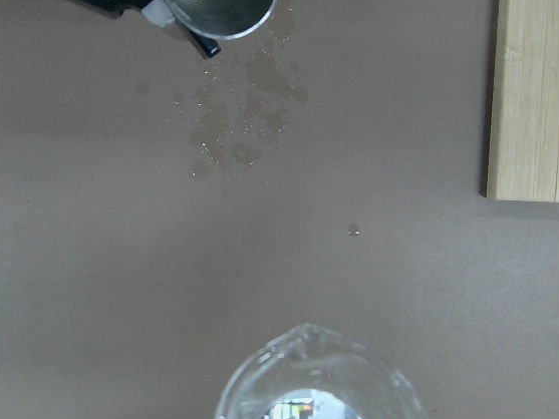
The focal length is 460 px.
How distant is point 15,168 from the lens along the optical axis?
0.441 m

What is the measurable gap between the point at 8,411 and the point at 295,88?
42.9cm

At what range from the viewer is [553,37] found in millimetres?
463

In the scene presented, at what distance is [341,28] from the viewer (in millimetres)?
461

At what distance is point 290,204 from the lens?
1.534ft

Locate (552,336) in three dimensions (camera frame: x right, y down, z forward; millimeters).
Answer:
(291, 135, 501)

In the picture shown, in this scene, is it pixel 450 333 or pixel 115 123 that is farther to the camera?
pixel 450 333

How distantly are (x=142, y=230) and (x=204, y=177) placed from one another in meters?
0.080

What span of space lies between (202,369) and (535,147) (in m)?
0.402

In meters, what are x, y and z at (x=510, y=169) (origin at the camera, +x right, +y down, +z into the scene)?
(0.230, -0.040, 0.468)

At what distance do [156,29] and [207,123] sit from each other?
0.102m

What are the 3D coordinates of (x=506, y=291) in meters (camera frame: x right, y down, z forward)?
(0.238, 0.086, 0.493)

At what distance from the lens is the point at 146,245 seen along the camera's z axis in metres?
0.457

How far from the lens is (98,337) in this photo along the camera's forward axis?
458 millimetres

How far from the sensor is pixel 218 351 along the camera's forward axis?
47.0cm

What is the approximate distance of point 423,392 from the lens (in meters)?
0.492

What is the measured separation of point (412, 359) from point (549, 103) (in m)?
0.294

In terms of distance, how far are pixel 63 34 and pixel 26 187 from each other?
0.152m

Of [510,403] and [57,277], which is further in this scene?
[510,403]

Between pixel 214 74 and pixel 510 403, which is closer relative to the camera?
pixel 214 74

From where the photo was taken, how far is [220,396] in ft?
1.549
